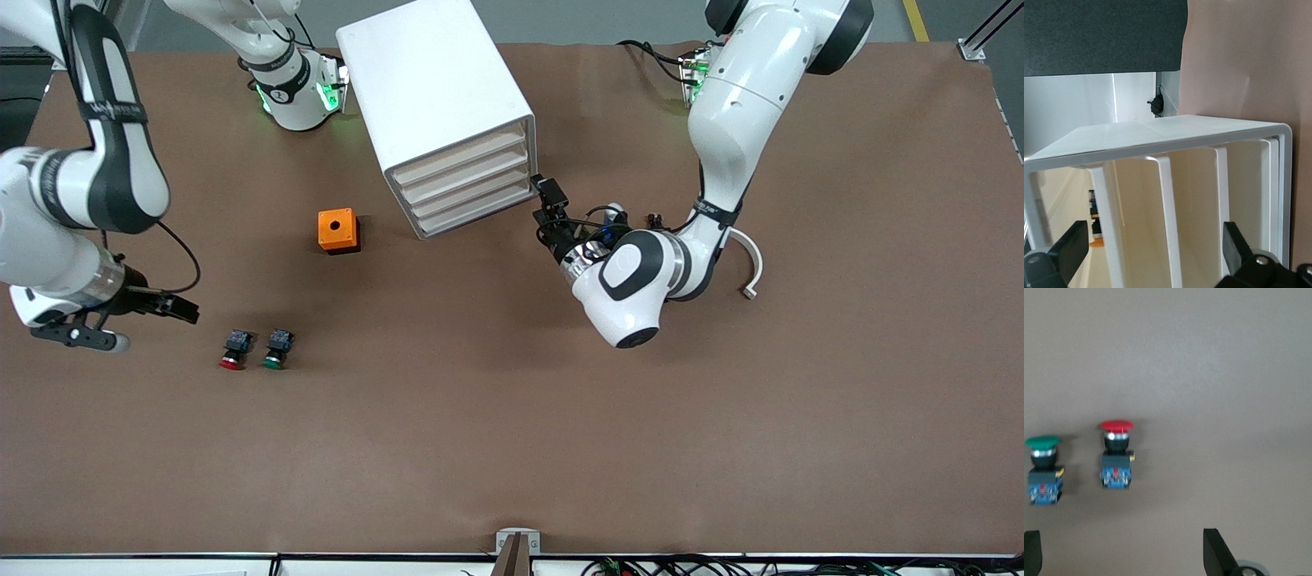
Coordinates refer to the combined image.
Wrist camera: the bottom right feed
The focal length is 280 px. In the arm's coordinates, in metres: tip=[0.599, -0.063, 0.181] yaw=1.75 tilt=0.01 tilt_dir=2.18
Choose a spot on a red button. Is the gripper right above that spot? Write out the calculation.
Red button: at (1115, 453)
Spot straight below the gripper: (1128, 469)
Offset right in the picture ≈ -0.015 m
Offset up in the picture ≈ 0.018 m
Picture right, in the arm's axes = (cos(yaw), sin(yaw)) = (cos(1.75), sin(1.75)) = (-0.178, 0.984)
Picture up, in the arm's axes = (-sin(yaw), cos(yaw)) = (-0.984, -0.178)
Move = offset right × picture right + offset up × picture up = -0.015 × (-0.178, 0.984) + 0.018 × (-0.984, -0.178) = (-0.015, -0.018) m
Goal = tip + move = (0.599, -0.063) + (-0.015, -0.018) = (0.584, -0.081) m
Length of the move = √((-0.015)² + (-0.018)²) = 0.023 m
Lined up (within 0.02 m)? 0.023 ≥ 0.02, so no
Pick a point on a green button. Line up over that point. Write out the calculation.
Green button: at (1044, 468)
Spot straight below the gripper: (1128, 469)
Offset right in the picture ≈ -0.100 m
Offset up in the picture ≈ 0.002 m
Picture right, in the arm's axes = (cos(yaw), sin(yaw)) = (cos(1.75), sin(1.75)) = (-0.178, 0.984)
Picture up, in the arm's axes = (-sin(yaw), cos(yaw)) = (-0.984, -0.178)
Move = offset right × picture right + offset up × picture up = -0.100 × (-0.178, 0.984) + 0.002 × (-0.984, -0.178) = (0.016, -0.099) m
Goal = tip + move = (0.599, -0.063) + (0.016, -0.099) = (0.615, -0.162) m
Length of the move = √(0.016² + (-0.099)²) = 0.100 m
Already lined up (within 0.02 m)? 0.100 ≥ 0.02, so no
